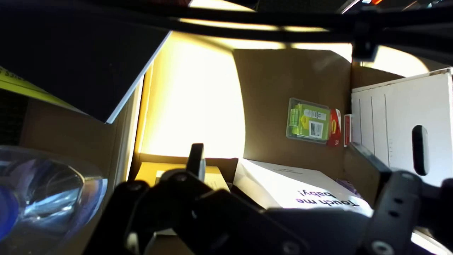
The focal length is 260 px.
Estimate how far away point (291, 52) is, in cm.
65.8
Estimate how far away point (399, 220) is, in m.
0.084
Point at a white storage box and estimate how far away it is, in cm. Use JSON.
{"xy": [400, 106], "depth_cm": 58.7}
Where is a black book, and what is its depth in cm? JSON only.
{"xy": [85, 71], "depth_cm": 25.8}
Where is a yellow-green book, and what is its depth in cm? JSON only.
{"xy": [21, 86], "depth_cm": 24.4}
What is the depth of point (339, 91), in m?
0.711
